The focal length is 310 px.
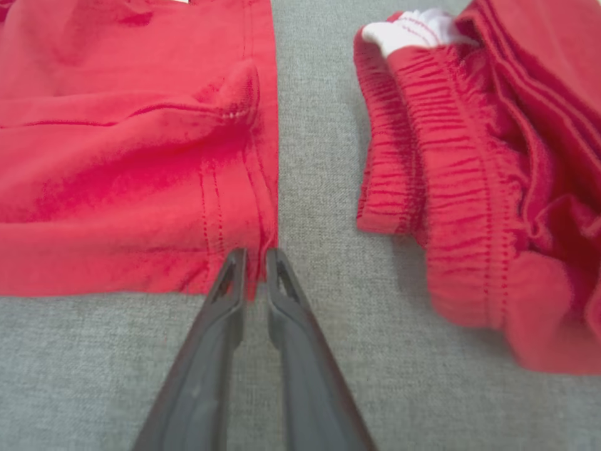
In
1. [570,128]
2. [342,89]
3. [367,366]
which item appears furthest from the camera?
[342,89]

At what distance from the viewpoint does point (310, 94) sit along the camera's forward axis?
0.150m

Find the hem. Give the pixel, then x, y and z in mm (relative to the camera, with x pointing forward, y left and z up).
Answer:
(469, 192), at (84, -43, 8)

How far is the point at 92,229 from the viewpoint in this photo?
0.093 meters

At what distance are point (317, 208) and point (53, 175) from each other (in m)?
0.095

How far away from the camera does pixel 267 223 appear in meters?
0.106

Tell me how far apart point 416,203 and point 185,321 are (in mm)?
81

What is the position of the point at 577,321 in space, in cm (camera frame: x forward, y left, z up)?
(7.6, -6.4, -2.2)

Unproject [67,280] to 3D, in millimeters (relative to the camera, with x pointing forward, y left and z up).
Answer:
(95, 79, -19)

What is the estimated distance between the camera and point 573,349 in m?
0.081

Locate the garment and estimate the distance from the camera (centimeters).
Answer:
(53, 187), 9.8 centimeters

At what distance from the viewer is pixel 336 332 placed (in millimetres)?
100

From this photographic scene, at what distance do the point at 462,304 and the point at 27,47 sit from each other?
0.213 m

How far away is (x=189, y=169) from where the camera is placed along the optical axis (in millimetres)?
109

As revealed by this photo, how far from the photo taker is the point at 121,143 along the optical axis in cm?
9.9

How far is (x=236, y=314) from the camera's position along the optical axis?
7.4cm

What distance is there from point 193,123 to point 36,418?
104 millimetres

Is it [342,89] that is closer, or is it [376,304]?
[376,304]
